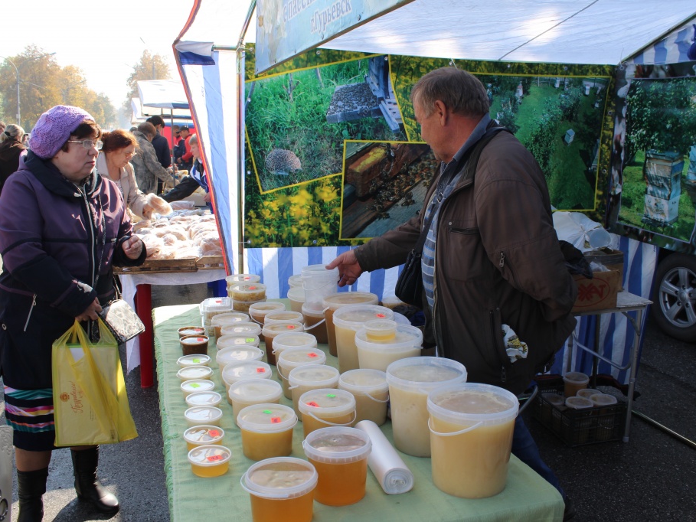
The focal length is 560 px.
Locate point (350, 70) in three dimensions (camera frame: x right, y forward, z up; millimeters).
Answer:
(16, 3536, 1212)

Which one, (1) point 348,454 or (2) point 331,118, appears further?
(2) point 331,118

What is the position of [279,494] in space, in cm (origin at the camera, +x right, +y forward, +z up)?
(-16, 128, -53)

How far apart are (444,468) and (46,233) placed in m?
1.98

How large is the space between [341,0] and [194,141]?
8.67m

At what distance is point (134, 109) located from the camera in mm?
23497

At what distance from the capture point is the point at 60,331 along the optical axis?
258cm

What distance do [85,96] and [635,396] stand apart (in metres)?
88.6

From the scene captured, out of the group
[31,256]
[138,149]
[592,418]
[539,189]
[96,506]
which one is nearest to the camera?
[539,189]

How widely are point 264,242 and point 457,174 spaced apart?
1.84 meters

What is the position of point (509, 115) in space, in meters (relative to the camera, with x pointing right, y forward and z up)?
(1.12, 3.82, 1.01)

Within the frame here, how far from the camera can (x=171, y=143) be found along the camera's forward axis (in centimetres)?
1993

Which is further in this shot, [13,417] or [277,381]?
[13,417]

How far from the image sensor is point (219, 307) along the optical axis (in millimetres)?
2853

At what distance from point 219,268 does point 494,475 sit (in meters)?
3.29

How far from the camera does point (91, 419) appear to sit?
2506 mm

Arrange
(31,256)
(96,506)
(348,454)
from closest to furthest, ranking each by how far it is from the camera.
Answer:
(348,454) → (31,256) → (96,506)

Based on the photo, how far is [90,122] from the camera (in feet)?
8.33

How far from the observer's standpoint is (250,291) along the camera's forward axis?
2.91 metres

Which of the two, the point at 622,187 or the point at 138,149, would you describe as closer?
the point at 622,187

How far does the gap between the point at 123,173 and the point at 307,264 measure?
7.52ft

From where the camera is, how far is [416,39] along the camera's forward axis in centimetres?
323

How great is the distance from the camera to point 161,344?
2.66m
